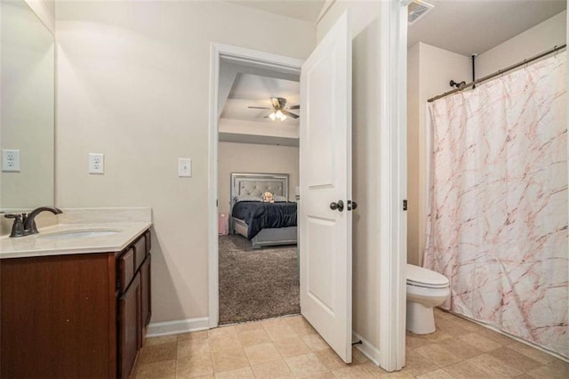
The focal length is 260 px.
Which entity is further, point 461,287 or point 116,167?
point 461,287

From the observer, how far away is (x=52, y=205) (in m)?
1.60

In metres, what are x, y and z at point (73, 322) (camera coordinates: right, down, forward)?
(-0.74, 0.47, 0.91)

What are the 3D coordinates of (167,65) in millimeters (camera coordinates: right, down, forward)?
(-818, -868, 1828)

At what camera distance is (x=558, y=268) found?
163 centimetres

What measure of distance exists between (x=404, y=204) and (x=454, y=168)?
46.1 inches

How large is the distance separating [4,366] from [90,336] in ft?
0.85

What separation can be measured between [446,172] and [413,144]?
44 centimetres

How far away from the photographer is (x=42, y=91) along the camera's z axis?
4.95 feet

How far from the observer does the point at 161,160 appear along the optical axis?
181 centimetres

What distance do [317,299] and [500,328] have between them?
1.34 meters

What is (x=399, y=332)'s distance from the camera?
55.8 inches

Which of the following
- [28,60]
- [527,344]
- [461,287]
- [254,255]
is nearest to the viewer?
[28,60]

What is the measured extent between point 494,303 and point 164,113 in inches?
108

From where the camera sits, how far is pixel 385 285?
1.41 m

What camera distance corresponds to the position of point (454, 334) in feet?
5.99

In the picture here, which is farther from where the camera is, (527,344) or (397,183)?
(527,344)

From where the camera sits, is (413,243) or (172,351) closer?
(172,351)

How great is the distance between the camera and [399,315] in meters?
1.41

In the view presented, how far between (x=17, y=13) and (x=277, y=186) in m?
5.73

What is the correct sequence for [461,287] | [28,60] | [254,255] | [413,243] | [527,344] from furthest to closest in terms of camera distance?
1. [254,255]
2. [413,243]
3. [461,287]
4. [527,344]
5. [28,60]

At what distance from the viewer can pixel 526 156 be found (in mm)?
1791

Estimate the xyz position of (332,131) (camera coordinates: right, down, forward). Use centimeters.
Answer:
(30, -36, 160)
